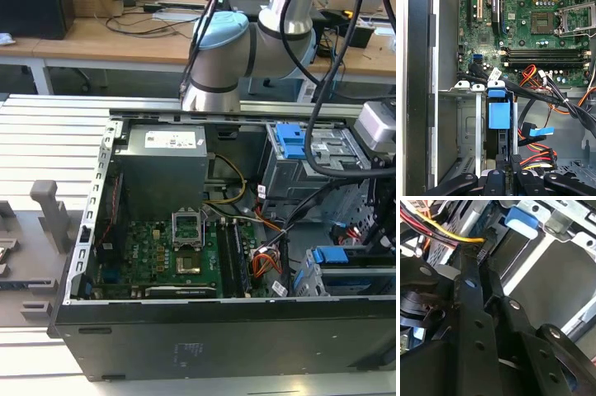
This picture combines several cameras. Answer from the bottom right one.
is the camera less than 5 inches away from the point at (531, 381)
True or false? true
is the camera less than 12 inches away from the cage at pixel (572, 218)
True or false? true
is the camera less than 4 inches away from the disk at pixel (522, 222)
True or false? false
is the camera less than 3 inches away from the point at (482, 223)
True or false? false
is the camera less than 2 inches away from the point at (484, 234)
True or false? false
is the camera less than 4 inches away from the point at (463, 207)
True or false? false
